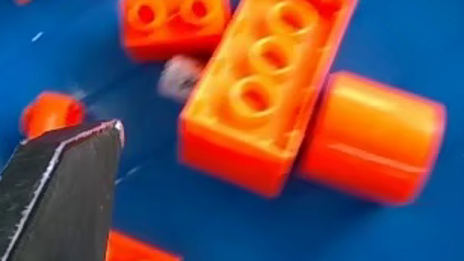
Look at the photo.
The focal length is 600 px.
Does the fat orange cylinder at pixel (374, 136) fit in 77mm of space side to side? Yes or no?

Yes

